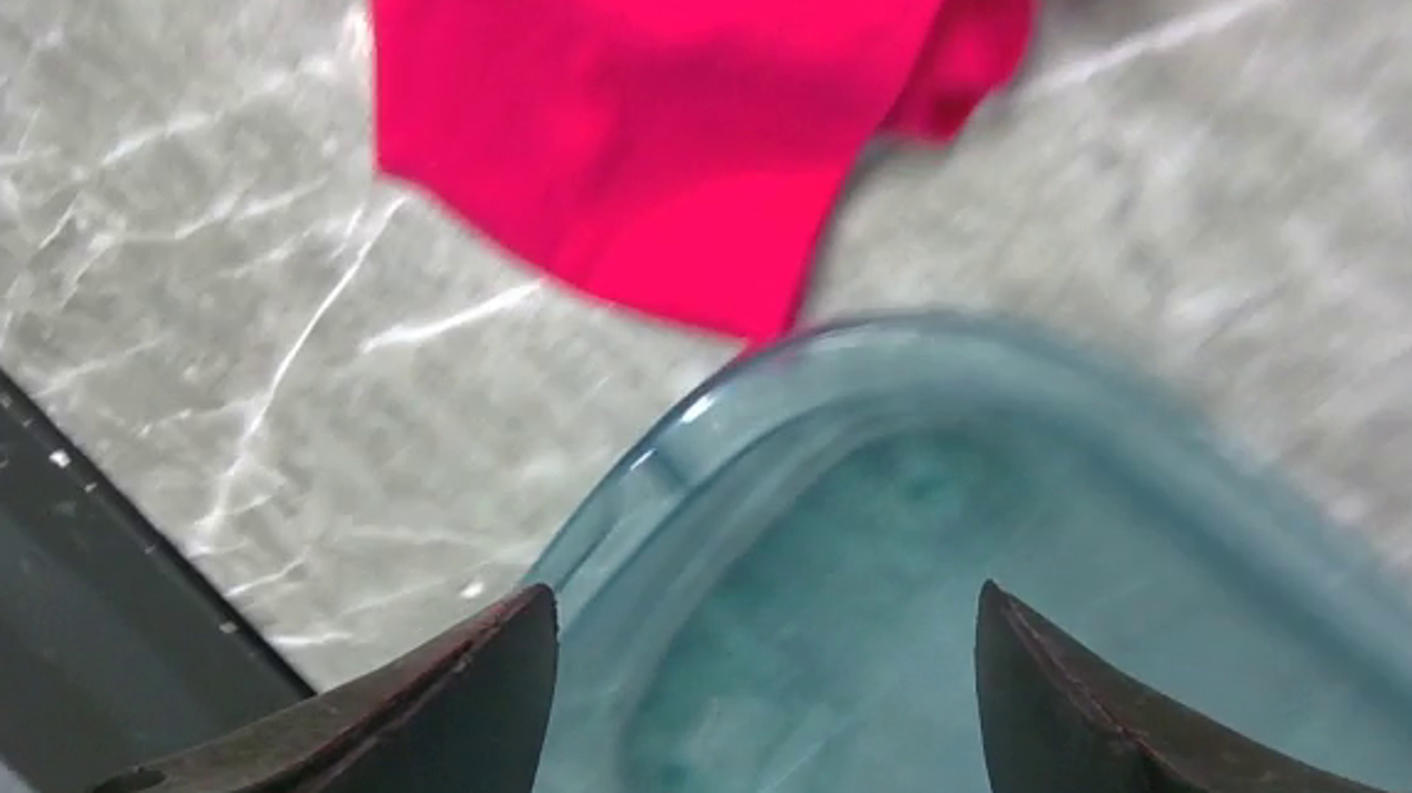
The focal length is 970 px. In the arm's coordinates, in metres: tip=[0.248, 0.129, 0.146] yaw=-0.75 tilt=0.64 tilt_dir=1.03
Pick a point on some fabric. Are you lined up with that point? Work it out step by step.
Fabric: at (641, 89)
Going straight down, the gripper lands at: (855, 434)
Error right in the picture ≈ -0.048 m
Error up in the picture ≈ 0.091 m
Picture right, in the arm's axes = (cos(yaw), sin(yaw)) = (cos(-0.75), sin(-0.75)) = (0.732, -0.682)
Picture up, in the arm's axes = (-sin(yaw), cos(yaw)) = (0.682, 0.732)
Move = error right × picture right + error up × picture up = -0.048 × (0.732, -0.682) + 0.091 × (0.682, 0.732) = (0.027, 0.099) m
New position = tip + move = (0.248, 0.129) + (0.027, 0.099) = (0.275, 0.228) m
Length of the move = √(0.027² + 0.099²) = 0.103 m
Lined up (within 0.02 m)? 0.103 ≥ 0.02, so no
